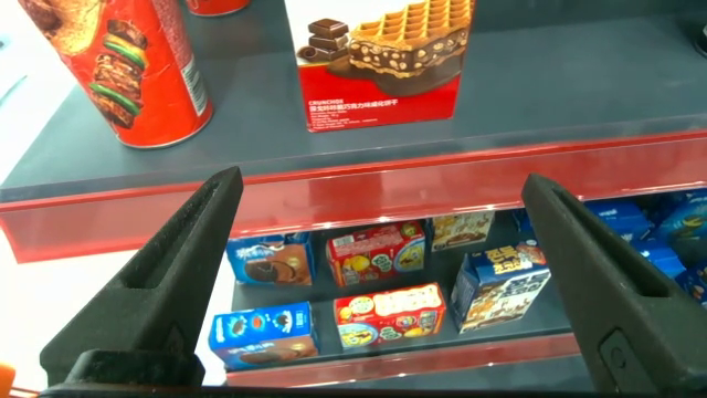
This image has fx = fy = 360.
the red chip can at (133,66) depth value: 0.19 m
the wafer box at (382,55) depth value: 0.19 m
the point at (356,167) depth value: 0.21 m
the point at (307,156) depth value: 0.21 m
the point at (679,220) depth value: 0.55 m
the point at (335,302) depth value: 0.47 m
